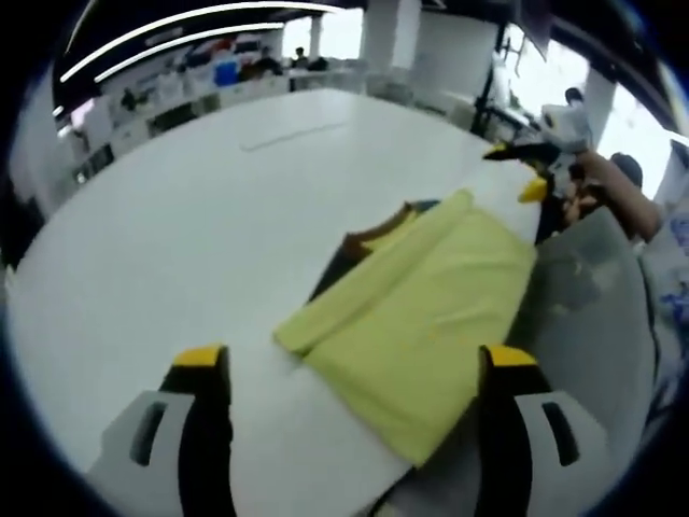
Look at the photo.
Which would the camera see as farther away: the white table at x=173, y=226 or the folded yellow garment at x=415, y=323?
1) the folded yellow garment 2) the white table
2) the white table

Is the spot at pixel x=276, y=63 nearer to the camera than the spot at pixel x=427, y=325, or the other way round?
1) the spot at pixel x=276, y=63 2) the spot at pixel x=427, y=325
2) the spot at pixel x=427, y=325

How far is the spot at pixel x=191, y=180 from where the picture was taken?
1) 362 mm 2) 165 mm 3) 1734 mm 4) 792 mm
1) 362 mm

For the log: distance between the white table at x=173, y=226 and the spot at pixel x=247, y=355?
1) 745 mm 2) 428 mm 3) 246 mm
3) 246 mm

